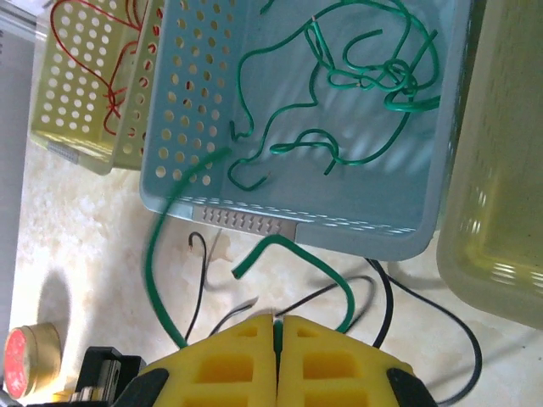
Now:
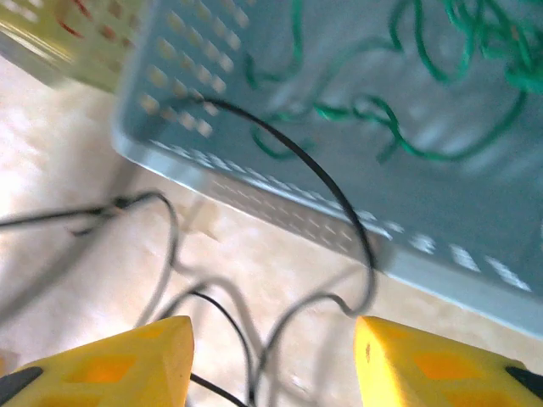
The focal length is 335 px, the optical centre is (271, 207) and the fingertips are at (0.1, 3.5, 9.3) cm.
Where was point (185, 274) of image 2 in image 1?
[214, 293]
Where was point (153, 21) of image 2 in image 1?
[152, 119]
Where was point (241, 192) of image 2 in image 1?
[219, 214]
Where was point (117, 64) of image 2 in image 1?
[142, 150]
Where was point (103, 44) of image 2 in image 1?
[132, 139]
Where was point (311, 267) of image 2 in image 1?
[298, 268]
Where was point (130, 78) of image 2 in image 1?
[144, 157]
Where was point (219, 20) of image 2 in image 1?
[201, 105]
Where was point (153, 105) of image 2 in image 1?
[163, 171]
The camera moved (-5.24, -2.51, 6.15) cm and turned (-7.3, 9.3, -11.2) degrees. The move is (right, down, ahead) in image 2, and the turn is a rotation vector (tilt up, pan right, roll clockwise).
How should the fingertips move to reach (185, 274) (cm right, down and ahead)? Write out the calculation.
Match in image 1: (214, 293)
Lens distortion: small
With the camera's turn undone = (214, 293) rotated by (7.3, -9.3, 11.2) degrees = (146, 233)
Parallax in y = 233 - 274 = -41 px
Pixels from centre = 233 - 207 = 26 px
Depth = (focal length * move down - pixels from centre * move ahead) / parallax = (335 * (-2.51) - 26 * 6.15) / (-41) = (-840.85 - 159.9) / (-41) = -1000.75 / (-41) = 24.4 cm
Right of the camera = (x - centre x) * depth / focal length = (185 - 271) * 24.4 / 335 = -6.3 cm
Down from the camera = (y - centre y) * depth / focal length = (274 - 207) * 24.4 / 335 = 4.9 cm
Offset = (right, down, depth) - fingertips = (-6.3, 4.9, 24.4) - (0.1, 3.5, 9.3) = (-6.4, 1.4, 15.1) cm
Would the fingertips close on that exact spot? no
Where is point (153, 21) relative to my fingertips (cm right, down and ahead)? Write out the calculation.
Match in image 1: (152, 119)
Lens distortion: small
With the camera's turn undone = (152, 119) rotated by (7.3, -9.3, 11.2) degrees = (106, 33)
Parallax in x = 106 - 153 = -47 px
Pixels from centre = 106 - 271 = -165 px
Depth = (focal length * move right - pixels from centre * move ahead) / parallax = (335 * (-5.24) - (-165) * 6.15) / (-47) = (-1755.4 - (-1014.75)) / (-47) = -740.65 / (-47) = 15.8 cm
Right of the camera = (x - centre x) * depth / focal length = (153 - 271) * 15.8 / 335 = -5.6 cm
Down from the camera = (y - centre y) * depth / focal length = (21 - 207) * 15.8 / 335 = -8.8 cm
Offset = (right, down, depth) - fingertips = (-5.6, -8.8, 15.8) - (0.1, 3.5, 9.3) = (-5.7, -12.3, 6.5) cm
Would the fingertips close on that exact spot? no
